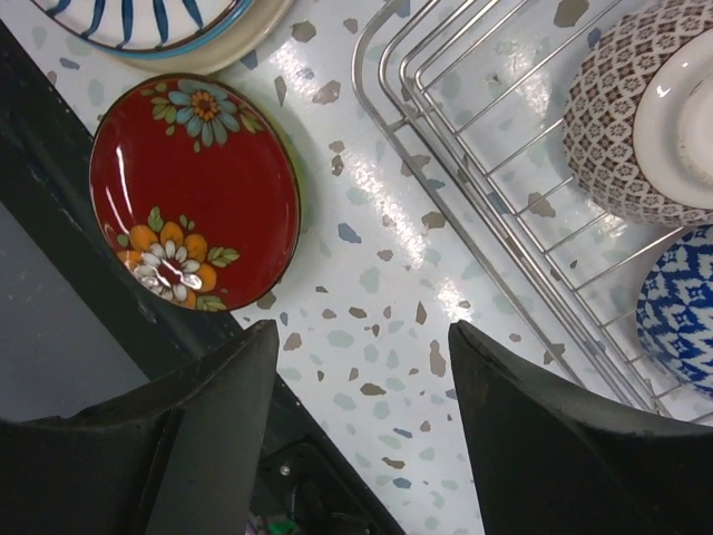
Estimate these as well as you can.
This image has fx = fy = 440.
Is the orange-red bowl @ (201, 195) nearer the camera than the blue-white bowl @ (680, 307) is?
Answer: no
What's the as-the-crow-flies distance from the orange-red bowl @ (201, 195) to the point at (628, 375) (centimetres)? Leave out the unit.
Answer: 32
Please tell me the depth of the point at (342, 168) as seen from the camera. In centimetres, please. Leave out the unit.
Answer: 30
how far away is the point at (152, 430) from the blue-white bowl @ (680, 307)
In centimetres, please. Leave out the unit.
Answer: 25
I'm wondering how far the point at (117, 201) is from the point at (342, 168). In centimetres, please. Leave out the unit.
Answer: 16
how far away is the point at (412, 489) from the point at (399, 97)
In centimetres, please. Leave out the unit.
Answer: 32
